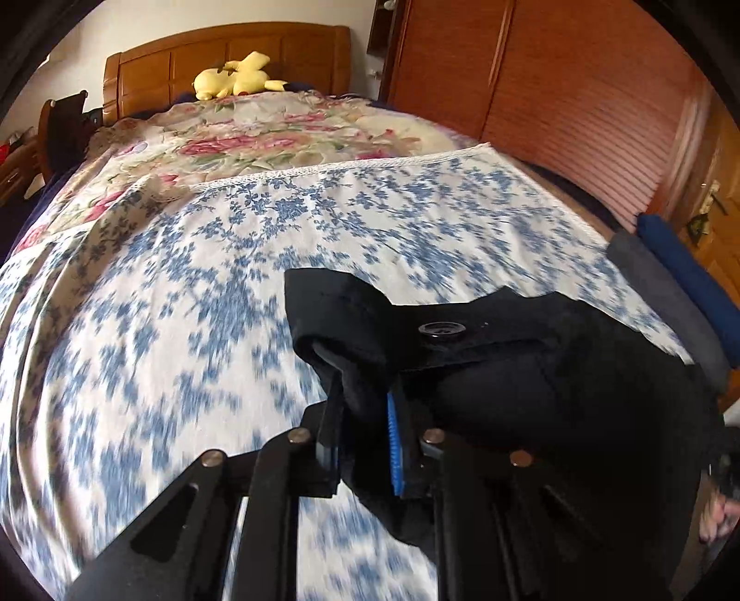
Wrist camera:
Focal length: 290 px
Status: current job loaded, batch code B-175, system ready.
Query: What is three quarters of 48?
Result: 36
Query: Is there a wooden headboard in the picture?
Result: Yes, there is.
Query: What's the range from the camera to pixel 258,432, in cm?
Result: 17.1
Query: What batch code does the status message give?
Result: B-175
Query: What's the z-distance of the blue-flowered bedspread at 161,324 from the camera, in cm?
Result: 21.6
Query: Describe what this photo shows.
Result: A gripper is holding a piece of black fabric over a bed with floral covers, in a bedroom with wooden furniture.
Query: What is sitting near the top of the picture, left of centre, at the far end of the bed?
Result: It is a yellow plush toy, or perhaps two close together.
